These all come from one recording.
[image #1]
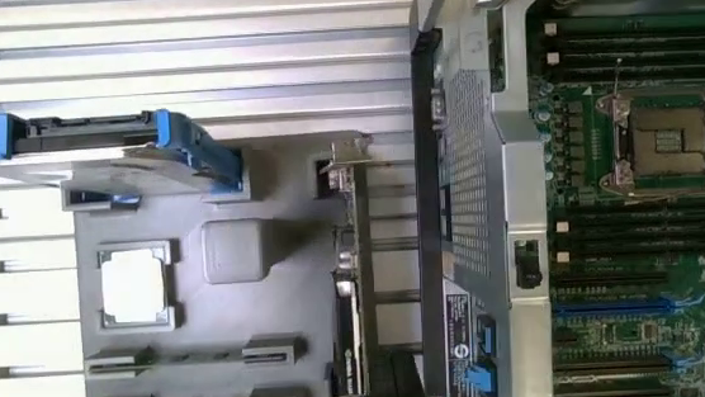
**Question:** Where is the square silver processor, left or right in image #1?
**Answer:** left

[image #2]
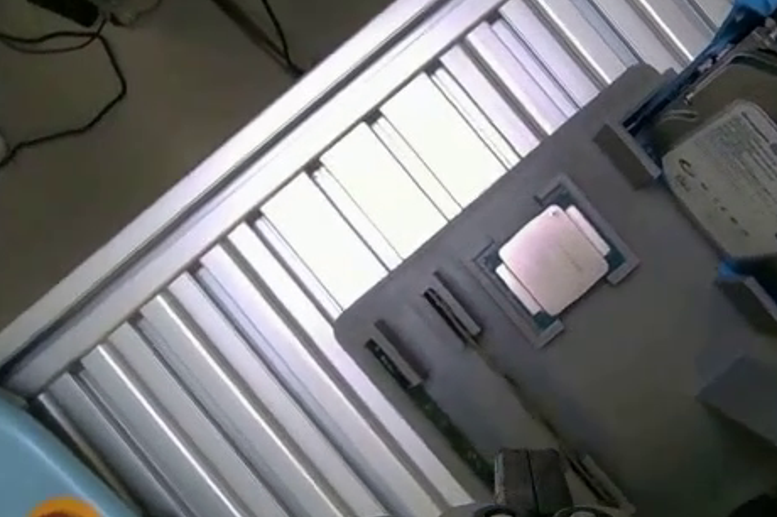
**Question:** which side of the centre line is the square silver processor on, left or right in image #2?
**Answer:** right

